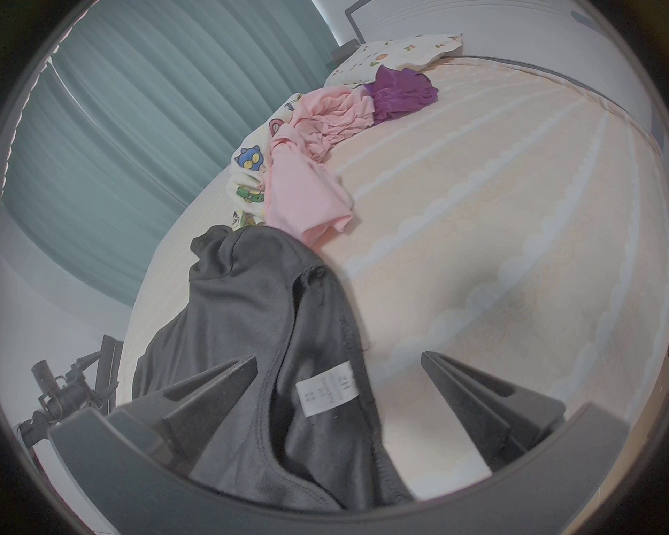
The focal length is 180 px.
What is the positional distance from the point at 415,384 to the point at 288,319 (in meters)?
0.104

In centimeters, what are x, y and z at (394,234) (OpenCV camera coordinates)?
(4.9, -2.8, 14.2)

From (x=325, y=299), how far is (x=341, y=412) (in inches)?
3.04

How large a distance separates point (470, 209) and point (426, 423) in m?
0.152

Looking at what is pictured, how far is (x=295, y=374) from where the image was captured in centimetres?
11.8

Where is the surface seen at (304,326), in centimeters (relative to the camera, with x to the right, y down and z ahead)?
(-2.3, 4.5, 13.4)

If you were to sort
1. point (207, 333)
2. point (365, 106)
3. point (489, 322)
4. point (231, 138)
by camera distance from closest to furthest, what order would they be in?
point (489, 322), point (207, 333), point (365, 106), point (231, 138)

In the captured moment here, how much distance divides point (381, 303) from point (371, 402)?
6.4 cm

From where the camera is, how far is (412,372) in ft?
0.298

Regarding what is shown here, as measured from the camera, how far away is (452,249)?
113 millimetres

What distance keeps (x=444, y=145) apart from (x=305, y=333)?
249mm

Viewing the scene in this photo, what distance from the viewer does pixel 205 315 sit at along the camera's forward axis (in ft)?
0.649

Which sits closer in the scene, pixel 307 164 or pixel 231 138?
pixel 307 164

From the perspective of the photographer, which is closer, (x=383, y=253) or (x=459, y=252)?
(x=459, y=252)

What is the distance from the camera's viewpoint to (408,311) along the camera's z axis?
0.110 metres

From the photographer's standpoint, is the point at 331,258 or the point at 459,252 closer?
the point at 459,252

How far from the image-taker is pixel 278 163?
0.183 meters

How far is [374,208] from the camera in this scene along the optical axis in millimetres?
166

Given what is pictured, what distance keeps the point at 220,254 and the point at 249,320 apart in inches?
4.99

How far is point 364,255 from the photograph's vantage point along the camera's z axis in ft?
0.480

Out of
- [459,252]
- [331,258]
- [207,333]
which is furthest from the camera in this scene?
[207,333]

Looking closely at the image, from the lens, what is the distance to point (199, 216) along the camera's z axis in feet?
1.772

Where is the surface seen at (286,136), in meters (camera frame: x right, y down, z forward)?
(-0.065, -0.176, 0.203)
